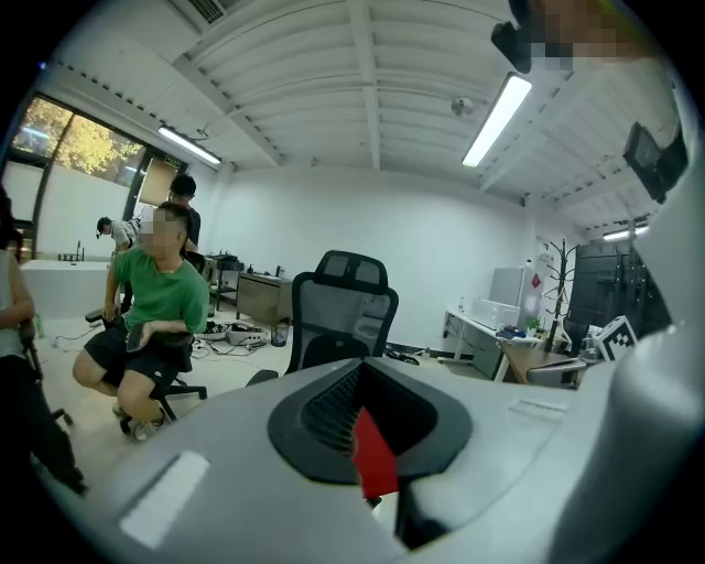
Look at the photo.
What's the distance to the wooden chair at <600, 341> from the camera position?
no wooden chair visible
